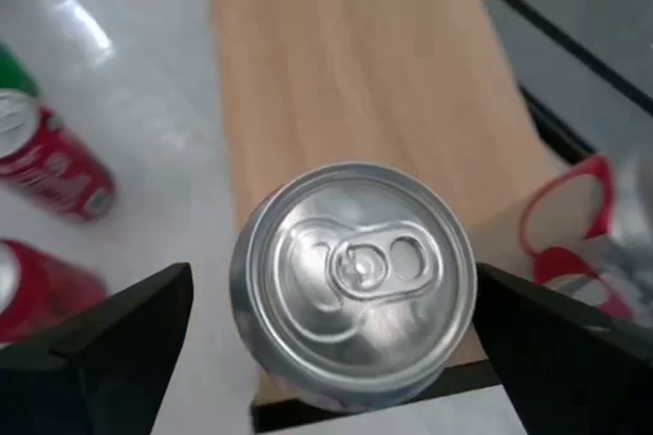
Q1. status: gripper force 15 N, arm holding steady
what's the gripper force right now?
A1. the gripper force is 15 N.

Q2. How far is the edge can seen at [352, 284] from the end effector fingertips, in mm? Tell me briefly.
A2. My estimate: 20 millimetres.

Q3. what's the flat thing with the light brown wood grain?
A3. it looks like a wooden board.

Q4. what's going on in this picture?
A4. a gripper's dark jaws are on either side of a silver-topped can seen from above, with a wooden board below it and red items off to the sides.

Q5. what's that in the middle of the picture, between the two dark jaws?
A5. a drink can

